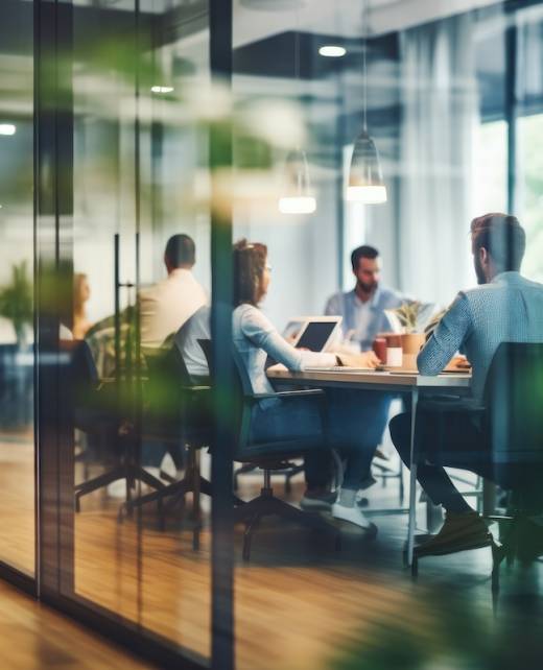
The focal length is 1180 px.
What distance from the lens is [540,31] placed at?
2.40 meters

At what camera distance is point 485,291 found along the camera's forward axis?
286 centimetres

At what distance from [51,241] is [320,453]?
4.60ft

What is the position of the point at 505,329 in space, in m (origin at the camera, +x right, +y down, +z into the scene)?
(0.63, -0.02, 3.14)

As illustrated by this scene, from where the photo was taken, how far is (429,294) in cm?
550

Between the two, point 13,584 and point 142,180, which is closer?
point 142,180

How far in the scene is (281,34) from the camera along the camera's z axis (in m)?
7.71

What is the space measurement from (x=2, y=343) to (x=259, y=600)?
2.14 m

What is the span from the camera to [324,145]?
934cm

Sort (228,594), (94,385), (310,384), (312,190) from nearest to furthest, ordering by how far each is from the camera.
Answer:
(228,594), (94,385), (310,384), (312,190)

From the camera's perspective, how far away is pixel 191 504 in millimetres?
3379

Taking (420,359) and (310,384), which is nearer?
(420,359)

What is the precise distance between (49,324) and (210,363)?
60.1 inches

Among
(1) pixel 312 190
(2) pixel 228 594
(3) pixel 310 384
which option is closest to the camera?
(2) pixel 228 594

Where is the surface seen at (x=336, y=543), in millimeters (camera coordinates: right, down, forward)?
(242, 772, 4355)

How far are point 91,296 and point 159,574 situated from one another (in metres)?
1.03

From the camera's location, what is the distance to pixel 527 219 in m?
2.45

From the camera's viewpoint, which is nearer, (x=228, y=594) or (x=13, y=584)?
(x=228, y=594)

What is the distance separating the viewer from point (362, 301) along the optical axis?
7191mm

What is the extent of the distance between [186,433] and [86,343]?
2.91 feet

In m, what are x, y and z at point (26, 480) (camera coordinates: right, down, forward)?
(-1.01, 0.60, 4.84)

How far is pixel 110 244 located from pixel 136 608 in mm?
1187

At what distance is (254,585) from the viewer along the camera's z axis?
3.48 m
